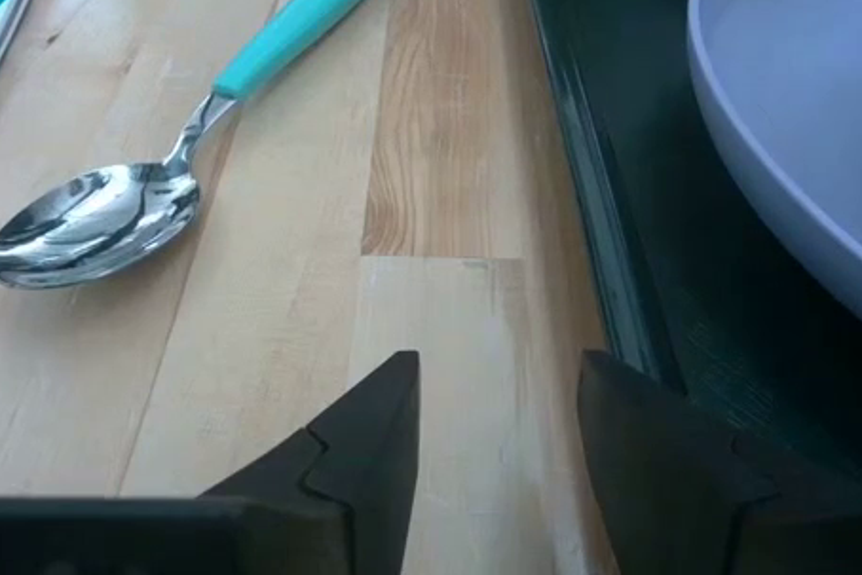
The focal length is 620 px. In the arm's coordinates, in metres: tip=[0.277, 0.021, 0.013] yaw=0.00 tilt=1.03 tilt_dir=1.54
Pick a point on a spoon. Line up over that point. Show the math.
Spoon: pixel (120, 209)
Going straight down, the gripper lands at: (481, 445)
Error right in the picture: about -0.089 m
Error up in the picture: about 0.052 m
Picture right, in the arm's axes = (cos(yaw), sin(yaw)) = (cos(0.00), sin(0.00)) = (1.000, 0.000)
Picture up, in the arm's axes = (-sin(yaw), cos(yaw)) = (0.000, 1.000)
Move = error right * picture right + error up * picture up = -0.089 * (1.000, 0.000) + 0.052 * (0.000, 1.000) = (-0.089, 0.052) m
Target = tip + move = (0.277, 0.021) + (-0.089, 0.052) = (0.188, 0.073) m
Length of the move = sqrt((-0.089)^2 + 0.052^2) = 0.103 m
Lined up before the move (within 0.02 m)? 0.103 >= 0.02, so no
